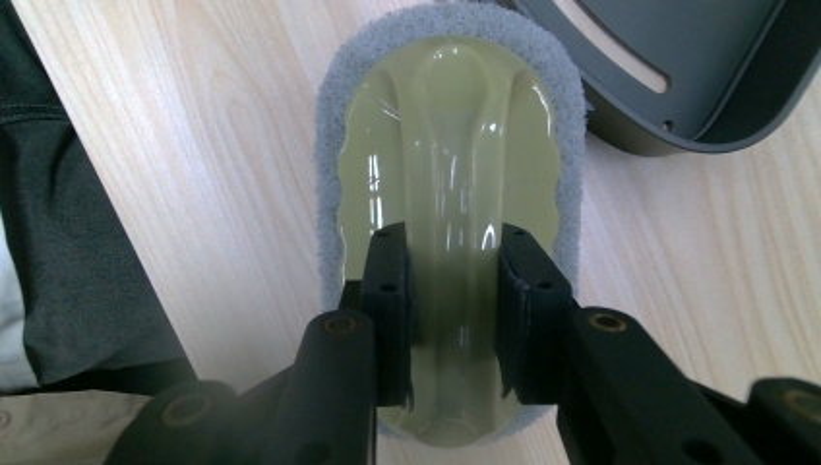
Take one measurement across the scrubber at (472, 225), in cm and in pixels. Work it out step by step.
True span ≈ 7.4 cm
Edges: (320, 225), (577, 225)
Apparent span = 577 − 320 = 257 px
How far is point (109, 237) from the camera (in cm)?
27.3
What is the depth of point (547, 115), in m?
0.103
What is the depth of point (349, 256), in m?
0.117
